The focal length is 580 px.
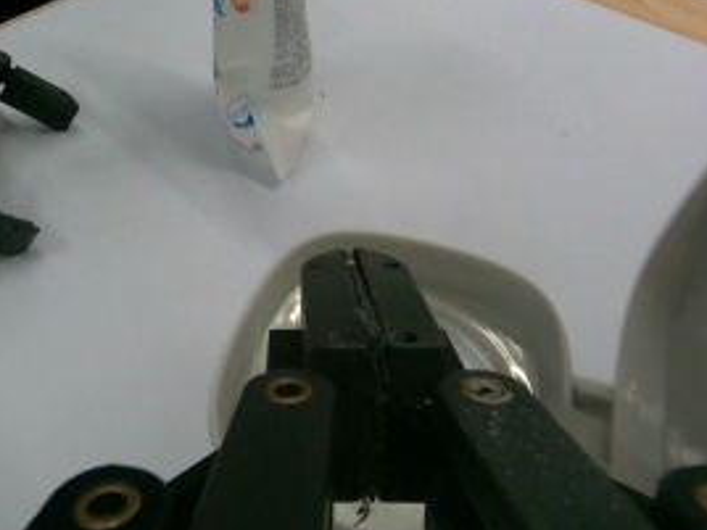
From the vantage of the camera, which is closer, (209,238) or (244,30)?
(244,30)

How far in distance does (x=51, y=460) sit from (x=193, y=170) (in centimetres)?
16.5

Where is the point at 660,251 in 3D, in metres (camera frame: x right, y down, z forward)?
(0.063, -0.003, 0.125)

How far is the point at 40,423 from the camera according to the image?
0.738ft

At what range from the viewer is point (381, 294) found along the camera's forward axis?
94mm

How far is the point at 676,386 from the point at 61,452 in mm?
212

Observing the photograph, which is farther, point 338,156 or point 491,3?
point 491,3

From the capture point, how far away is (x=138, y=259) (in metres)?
0.276

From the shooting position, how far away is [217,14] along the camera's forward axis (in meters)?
0.229

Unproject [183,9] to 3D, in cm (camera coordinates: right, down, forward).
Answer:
(-12.6, -18.9, 41.1)

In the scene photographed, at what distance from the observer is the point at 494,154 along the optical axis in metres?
0.319

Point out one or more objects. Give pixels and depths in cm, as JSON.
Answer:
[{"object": "pouch", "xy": [259, 54], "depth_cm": 24.5}, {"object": "white container", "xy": [478, 330], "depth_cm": 25.5}]

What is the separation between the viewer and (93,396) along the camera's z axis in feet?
0.764

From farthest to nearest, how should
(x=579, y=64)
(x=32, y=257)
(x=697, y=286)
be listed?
(x=579, y=64)
(x=32, y=257)
(x=697, y=286)

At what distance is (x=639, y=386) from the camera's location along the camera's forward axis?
0.122m

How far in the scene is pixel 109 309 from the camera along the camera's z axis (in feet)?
0.847

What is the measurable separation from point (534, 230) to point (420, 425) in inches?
8.87

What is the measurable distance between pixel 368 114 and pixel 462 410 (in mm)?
289
